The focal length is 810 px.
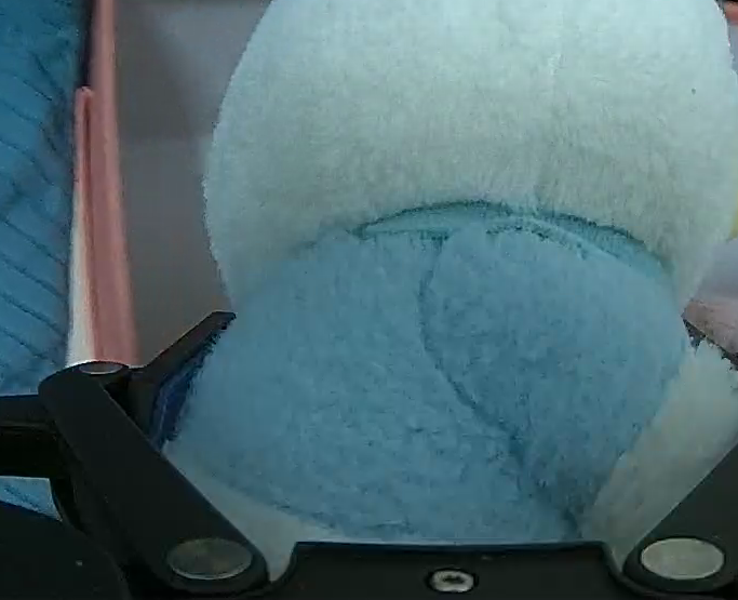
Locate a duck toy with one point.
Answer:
(487, 141)

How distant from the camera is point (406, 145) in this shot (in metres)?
0.11

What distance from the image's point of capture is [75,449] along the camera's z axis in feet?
0.27

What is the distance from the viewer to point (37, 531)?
0.07 meters

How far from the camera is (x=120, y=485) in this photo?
7.6 cm

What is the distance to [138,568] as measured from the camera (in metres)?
0.07

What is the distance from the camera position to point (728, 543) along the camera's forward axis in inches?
2.48

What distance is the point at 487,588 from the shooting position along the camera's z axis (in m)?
0.06

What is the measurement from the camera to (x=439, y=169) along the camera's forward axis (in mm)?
108

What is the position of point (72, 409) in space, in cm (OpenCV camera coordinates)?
(-3.5, 1.4, 9.2)
